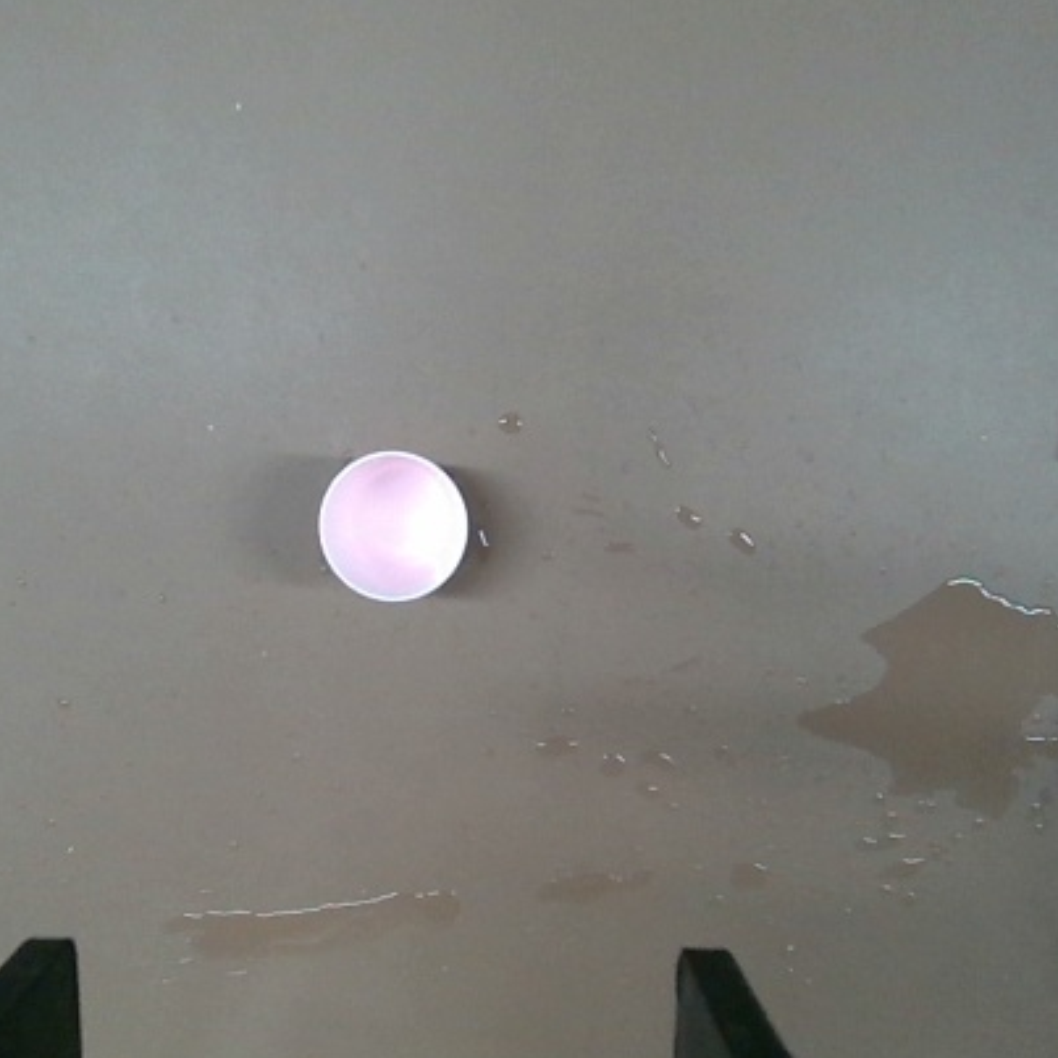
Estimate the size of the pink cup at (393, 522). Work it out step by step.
True size ≈ 8.2 cm
Opposite edges: (393, 452), (393, 599)
Size in the image = 599 - 452 = 147 px
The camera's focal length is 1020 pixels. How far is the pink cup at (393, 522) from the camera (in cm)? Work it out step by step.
Depth = focal length · true size / size in the image = 1020 · 8.2 / 147 = 56.9 cm
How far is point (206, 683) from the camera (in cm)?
62.7
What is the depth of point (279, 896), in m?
0.656
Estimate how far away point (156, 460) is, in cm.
59.8
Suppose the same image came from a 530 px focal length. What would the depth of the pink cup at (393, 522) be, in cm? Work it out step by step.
Depth = focal length · true size / size in the image = 530 · 8.2 / 147 = 29.6 cm
